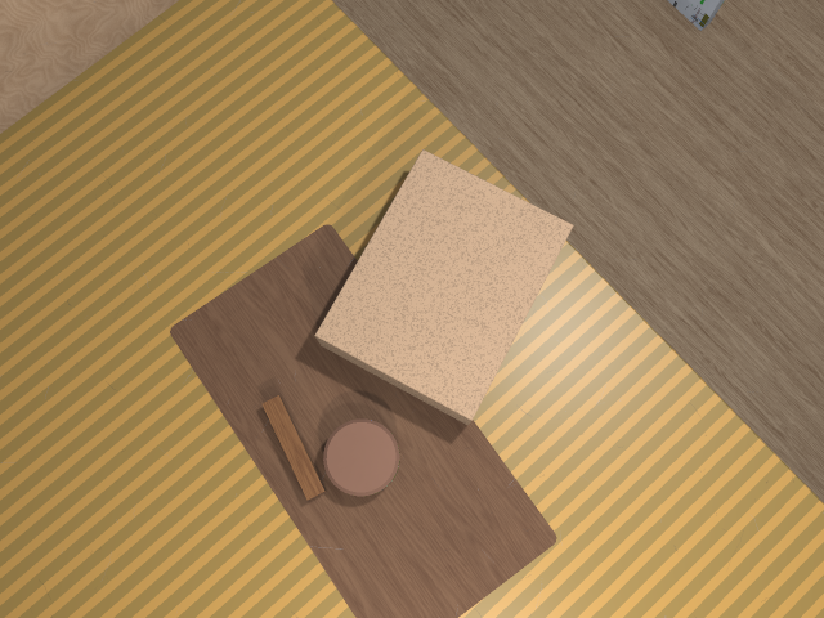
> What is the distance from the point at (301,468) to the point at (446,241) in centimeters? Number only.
30.3
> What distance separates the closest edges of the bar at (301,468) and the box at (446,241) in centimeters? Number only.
7.6
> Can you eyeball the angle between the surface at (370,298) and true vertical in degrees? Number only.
90
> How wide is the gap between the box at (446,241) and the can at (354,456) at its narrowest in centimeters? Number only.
4.8
